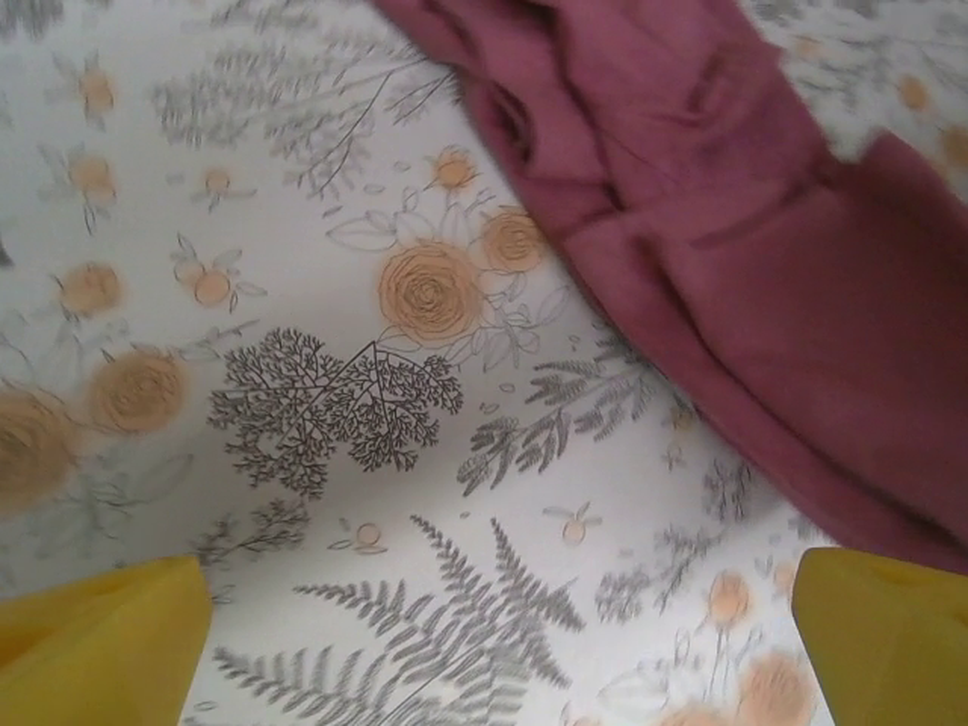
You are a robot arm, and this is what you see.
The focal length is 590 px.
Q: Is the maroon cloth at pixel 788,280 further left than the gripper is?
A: No
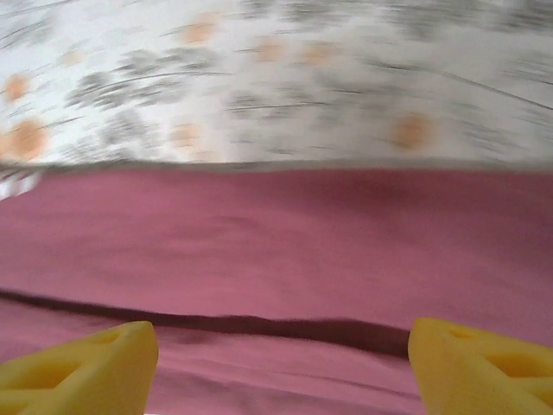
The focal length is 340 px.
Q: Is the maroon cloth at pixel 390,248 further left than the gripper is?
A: No
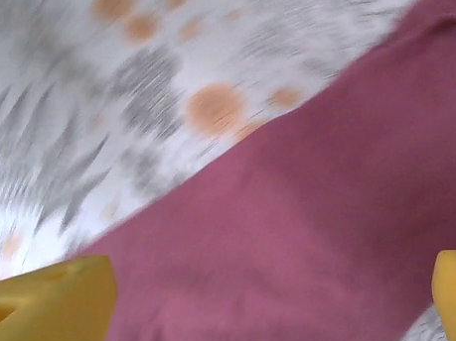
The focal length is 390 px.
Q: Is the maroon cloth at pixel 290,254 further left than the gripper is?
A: No
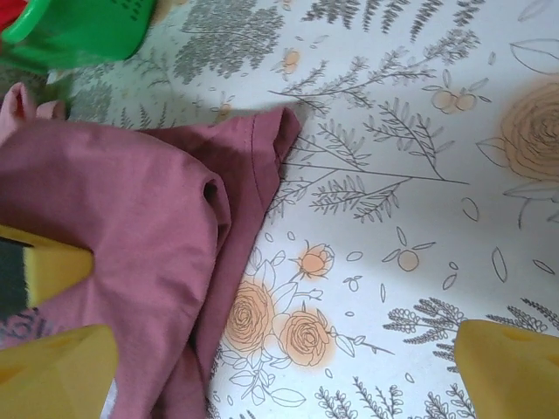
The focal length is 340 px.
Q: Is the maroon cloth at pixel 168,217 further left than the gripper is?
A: Yes
